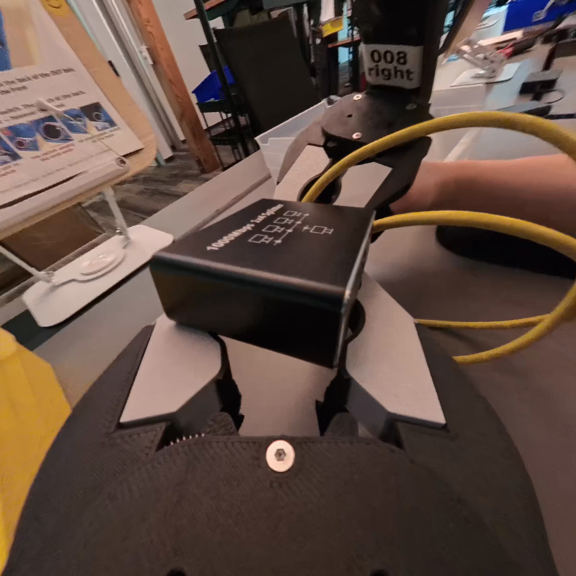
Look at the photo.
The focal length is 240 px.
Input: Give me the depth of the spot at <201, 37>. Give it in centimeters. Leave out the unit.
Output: 404
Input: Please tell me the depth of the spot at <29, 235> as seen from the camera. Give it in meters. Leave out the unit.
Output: 1.95
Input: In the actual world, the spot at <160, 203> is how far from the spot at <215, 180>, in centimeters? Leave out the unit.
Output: 242
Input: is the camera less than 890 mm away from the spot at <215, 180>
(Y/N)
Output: Y.
